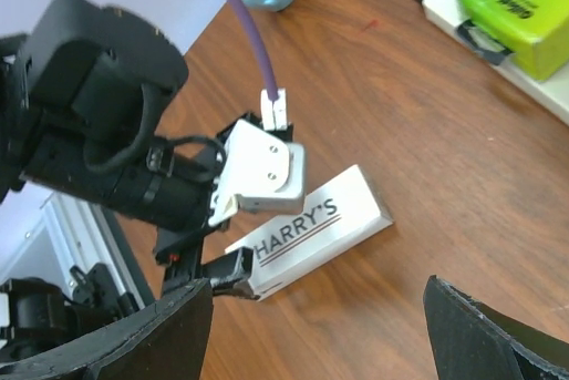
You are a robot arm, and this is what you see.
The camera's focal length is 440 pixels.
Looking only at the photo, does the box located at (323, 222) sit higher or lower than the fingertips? higher
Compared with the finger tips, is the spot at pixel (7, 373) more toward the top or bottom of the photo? bottom
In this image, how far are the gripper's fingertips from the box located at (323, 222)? about 257mm
